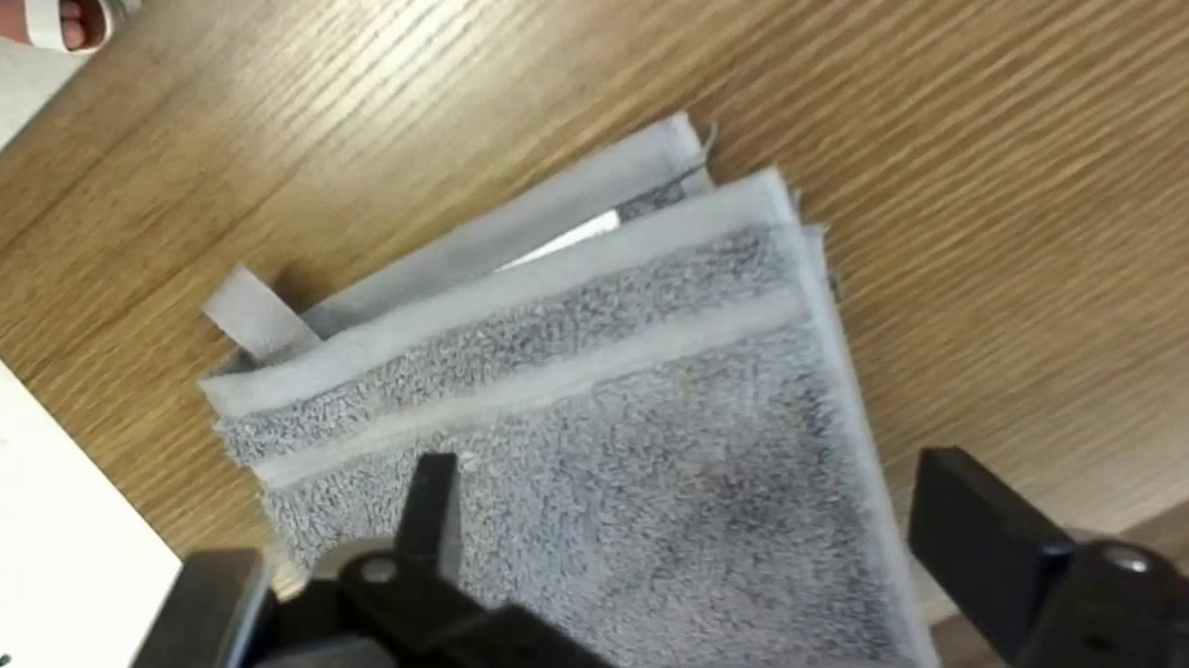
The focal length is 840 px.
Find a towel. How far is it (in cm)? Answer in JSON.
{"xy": [618, 527], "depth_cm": 27.8}
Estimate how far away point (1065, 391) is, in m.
0.257
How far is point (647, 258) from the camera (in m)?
0.243
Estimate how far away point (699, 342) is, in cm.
25.1
